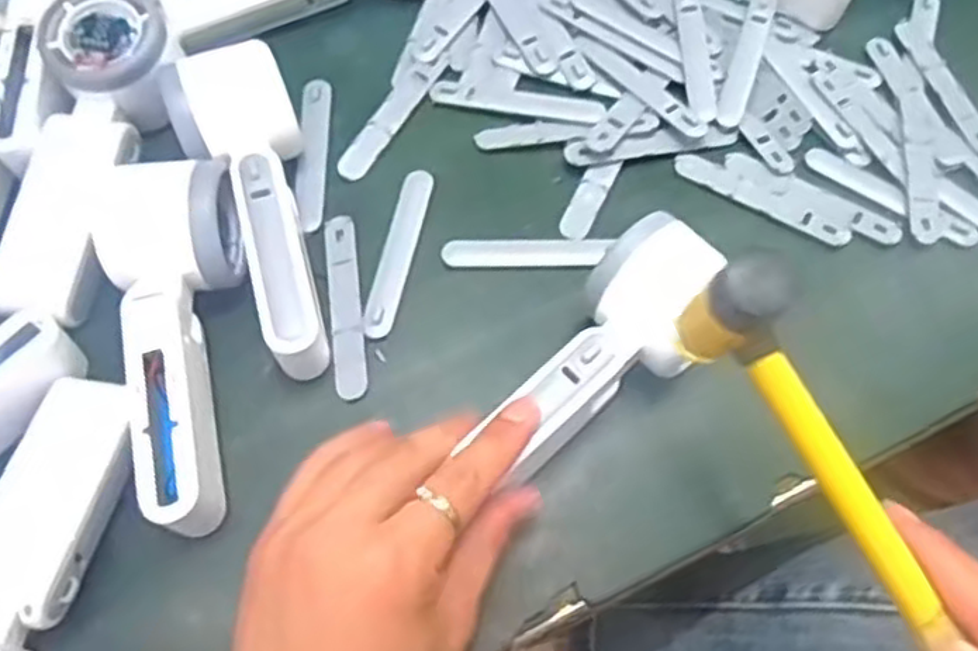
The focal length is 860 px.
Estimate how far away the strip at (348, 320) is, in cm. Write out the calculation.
Endpoints: (336, 216), (353, 401)
Real size ≈ 9.0 cm
Apparent size = √((353 - 336)² + (401 - 216)²) = 186 px
Distance = focal length × real size / apparent size = 860 × 9.0 / 186 = 41.6 cm
